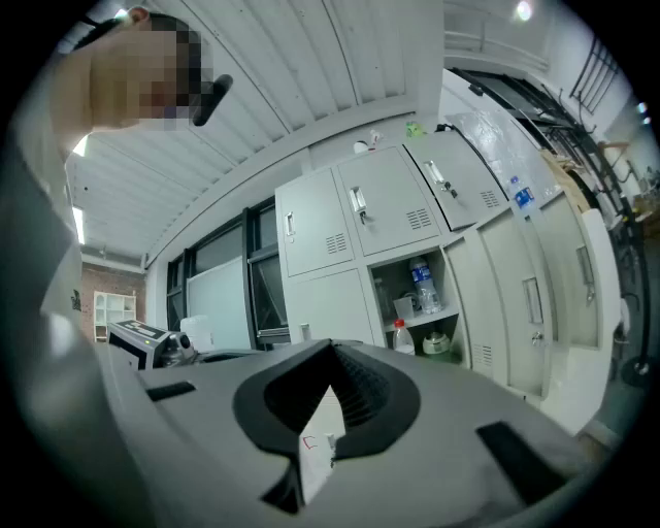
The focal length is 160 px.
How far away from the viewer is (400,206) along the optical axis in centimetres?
48.2

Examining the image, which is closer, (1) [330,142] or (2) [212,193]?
(1) [330,142]

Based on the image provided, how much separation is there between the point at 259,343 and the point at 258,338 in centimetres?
5.7

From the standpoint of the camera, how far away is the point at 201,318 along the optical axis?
1024 mm

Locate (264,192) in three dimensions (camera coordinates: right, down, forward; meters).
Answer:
(-0.732, -0.770, 1.564)

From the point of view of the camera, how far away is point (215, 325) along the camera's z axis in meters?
1.683

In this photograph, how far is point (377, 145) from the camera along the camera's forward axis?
1.812 ft

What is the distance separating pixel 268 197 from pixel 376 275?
1.548 m

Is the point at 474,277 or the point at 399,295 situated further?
the point at 399,295

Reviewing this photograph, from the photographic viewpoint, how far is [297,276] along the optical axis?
0.557 m

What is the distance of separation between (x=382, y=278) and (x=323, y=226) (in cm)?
35.3

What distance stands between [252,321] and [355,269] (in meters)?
1.412

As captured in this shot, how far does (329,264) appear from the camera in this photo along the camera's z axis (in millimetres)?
526

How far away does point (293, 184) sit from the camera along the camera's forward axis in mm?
654

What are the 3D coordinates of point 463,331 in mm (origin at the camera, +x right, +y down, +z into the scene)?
(391, 206, 354)

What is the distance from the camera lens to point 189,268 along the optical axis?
2130 millimetres

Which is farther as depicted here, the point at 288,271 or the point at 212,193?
the point at 212,193
